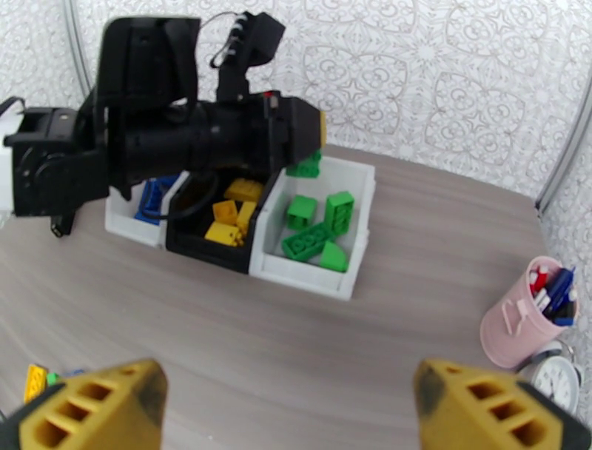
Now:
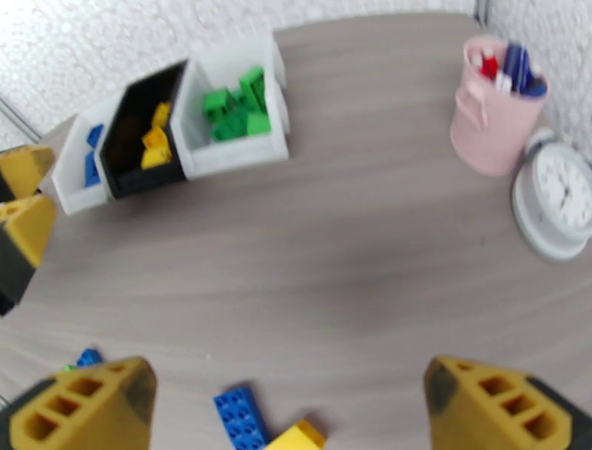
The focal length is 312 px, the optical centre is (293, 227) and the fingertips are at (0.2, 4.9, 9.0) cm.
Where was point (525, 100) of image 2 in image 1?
[554, 324]
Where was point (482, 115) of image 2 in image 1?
[517, 325]
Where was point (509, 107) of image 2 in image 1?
[540, 326]
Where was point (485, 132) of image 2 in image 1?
[513, 338]
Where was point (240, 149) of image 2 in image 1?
[311, 274]
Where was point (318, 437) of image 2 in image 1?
out of view
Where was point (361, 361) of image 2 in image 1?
out of view
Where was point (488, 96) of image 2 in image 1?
[530, 314]
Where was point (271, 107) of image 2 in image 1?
[357, 253]
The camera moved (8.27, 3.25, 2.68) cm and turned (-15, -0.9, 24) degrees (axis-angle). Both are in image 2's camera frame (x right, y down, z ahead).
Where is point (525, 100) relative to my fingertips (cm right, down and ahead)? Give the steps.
In image 1: (554, 324)
Lens distortion: too large to triangulate
Depth by eye ≈ 17.7 cm
Right of the camera ≈ 19.0 cm
Down from the camera ≈ -10.4 cm
From the fingertips = (right, down, depth) - fingertips = (19.0, -10.4, 17.7) - (0.2, 4.9, 9.0) = (18.8, -15.3, 8.7) cm
Between the fingers? no
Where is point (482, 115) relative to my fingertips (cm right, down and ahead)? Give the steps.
In image 1: (517, 325)
Lens distortion: too large to triangulate
Depth by eye ≈ 21.8 cm
Right of the camera ≈ 16.6 cm
Down from the camera ≈ -9.8 cm
From the fingertips = (right, down, depth) - fingertips = (16.6, -9.8, 21.8) - (0.2, 4.9, 9.0) = (16.4, -14.7, 12.8) cm
Between the fingers? no
